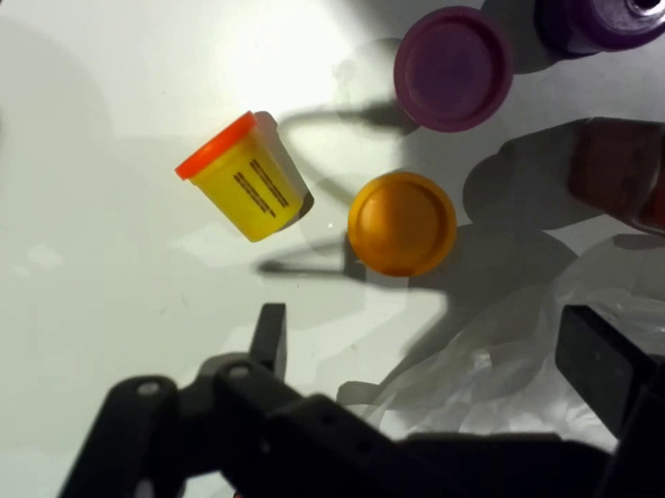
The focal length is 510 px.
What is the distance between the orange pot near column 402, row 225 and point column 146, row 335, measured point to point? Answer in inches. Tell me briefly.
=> Estimated: 7.6 in.
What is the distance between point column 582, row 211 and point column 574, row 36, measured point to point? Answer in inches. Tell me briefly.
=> Estimated: 4.0 in.
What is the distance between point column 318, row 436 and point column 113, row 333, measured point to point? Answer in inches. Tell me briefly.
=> Estimated: 11.3 in.
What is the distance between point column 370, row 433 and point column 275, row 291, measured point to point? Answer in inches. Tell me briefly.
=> Estimated: 9.1 in.
